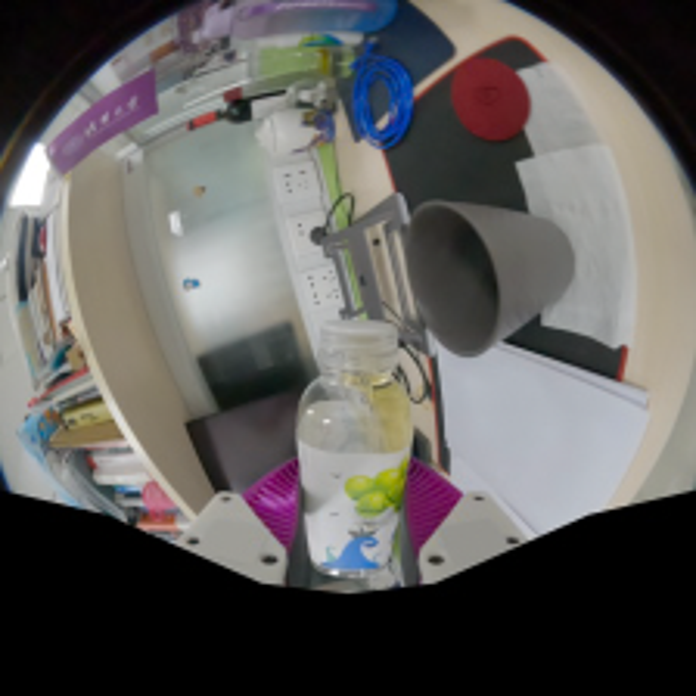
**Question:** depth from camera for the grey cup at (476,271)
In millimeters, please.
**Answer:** 175 millimeters

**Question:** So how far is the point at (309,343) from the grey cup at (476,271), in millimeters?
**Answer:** 454 millimeters

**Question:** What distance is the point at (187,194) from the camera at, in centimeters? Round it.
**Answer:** 42 centimeters

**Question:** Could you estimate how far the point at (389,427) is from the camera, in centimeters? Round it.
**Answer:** 10 centimeters

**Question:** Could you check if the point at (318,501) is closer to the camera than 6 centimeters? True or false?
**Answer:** false

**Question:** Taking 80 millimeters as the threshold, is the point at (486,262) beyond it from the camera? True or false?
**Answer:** true

